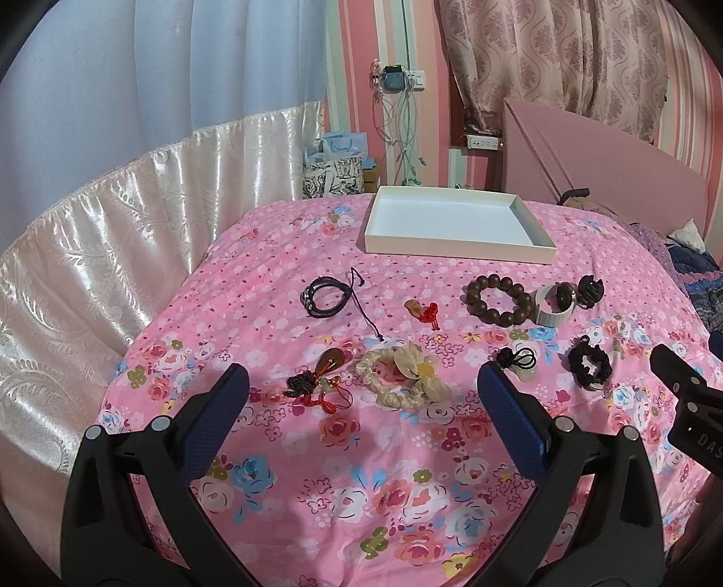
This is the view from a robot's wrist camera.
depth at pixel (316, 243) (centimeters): 48.1
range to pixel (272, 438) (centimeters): 22.6
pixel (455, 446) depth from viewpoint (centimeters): 20.7
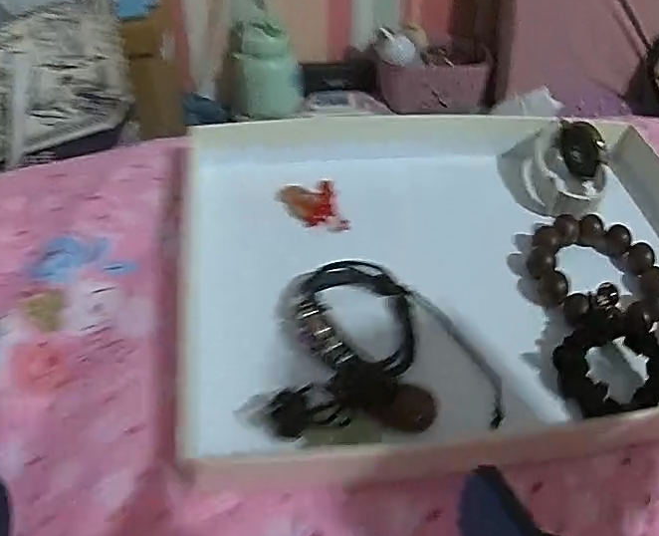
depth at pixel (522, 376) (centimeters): 30.1
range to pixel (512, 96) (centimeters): 102.1
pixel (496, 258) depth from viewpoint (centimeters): 36.2
